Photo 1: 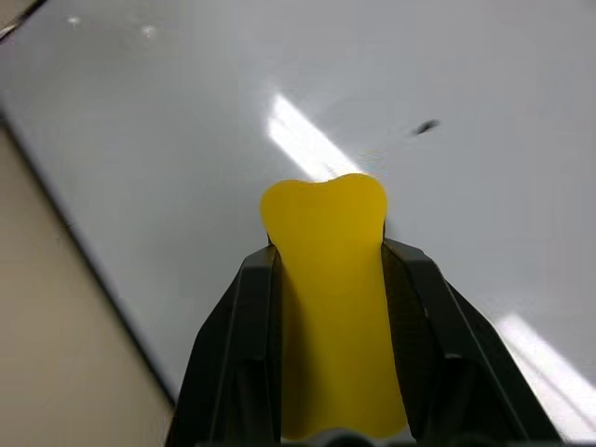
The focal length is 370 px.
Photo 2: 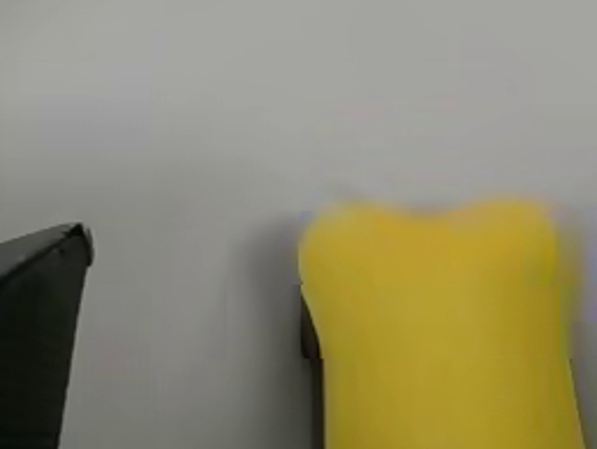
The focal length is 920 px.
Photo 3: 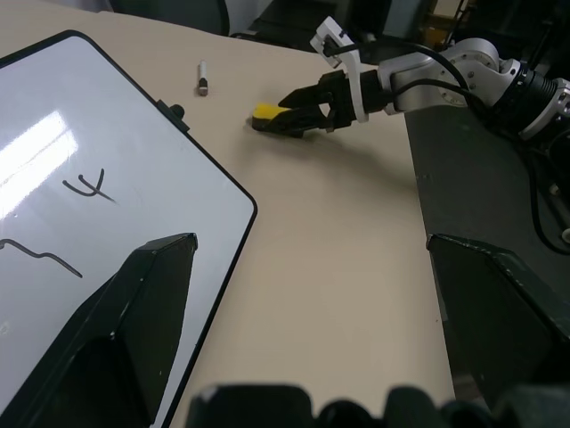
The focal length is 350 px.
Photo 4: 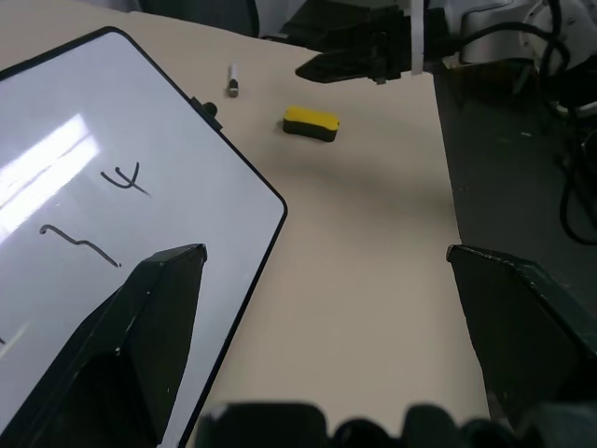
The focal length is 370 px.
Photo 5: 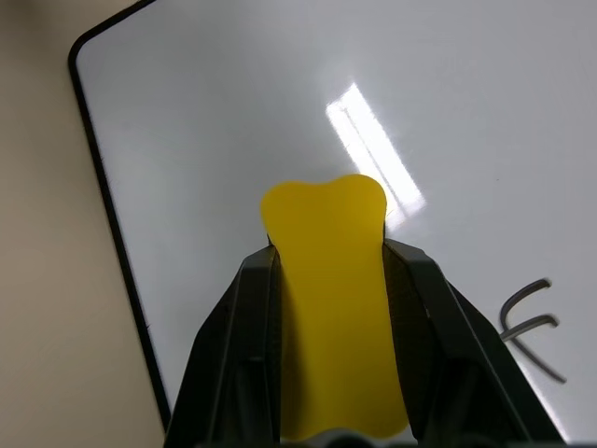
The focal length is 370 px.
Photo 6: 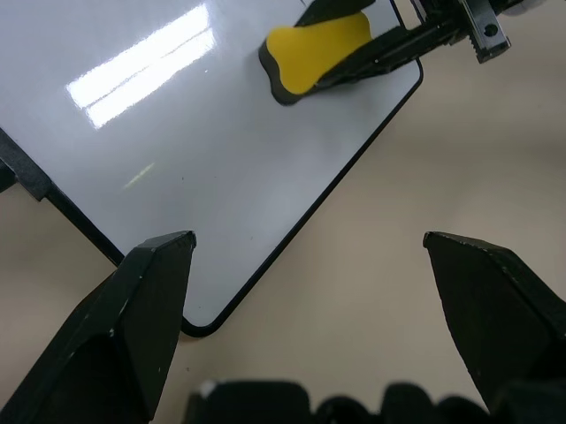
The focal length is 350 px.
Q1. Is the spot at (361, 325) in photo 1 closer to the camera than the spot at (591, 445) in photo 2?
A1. Yes

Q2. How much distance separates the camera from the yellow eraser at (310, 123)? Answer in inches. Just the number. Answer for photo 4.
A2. 17.1

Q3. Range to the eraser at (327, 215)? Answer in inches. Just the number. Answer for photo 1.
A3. 3.8

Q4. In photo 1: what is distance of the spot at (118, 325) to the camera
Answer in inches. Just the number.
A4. 5.3

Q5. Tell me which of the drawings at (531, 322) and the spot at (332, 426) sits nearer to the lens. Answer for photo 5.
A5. spot at (332, 426)

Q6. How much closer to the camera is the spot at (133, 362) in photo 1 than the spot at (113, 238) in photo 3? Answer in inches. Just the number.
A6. 3.9

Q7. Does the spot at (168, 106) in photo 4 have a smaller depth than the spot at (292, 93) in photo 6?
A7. No

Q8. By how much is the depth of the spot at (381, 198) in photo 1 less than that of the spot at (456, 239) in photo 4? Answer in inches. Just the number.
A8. 9.7

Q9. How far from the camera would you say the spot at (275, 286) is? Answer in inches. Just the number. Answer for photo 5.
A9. 3.3

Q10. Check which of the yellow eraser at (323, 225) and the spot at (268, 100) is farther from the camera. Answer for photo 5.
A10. spot at (268, 100)

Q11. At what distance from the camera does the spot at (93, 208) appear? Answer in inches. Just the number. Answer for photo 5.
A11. 5.8

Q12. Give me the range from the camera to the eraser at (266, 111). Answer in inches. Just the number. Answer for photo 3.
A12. 17.2

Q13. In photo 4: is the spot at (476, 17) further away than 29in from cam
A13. No

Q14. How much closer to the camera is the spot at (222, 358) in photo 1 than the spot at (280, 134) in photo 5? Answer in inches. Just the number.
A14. 3.1

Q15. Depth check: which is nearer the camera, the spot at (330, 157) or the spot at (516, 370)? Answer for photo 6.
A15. spot at (516, 370)

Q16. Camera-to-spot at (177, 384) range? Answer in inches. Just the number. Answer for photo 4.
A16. 3.2

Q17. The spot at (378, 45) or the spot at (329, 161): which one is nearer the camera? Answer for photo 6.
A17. spot at (378, 45)

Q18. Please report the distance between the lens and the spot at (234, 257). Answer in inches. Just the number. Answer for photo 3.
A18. 11.6

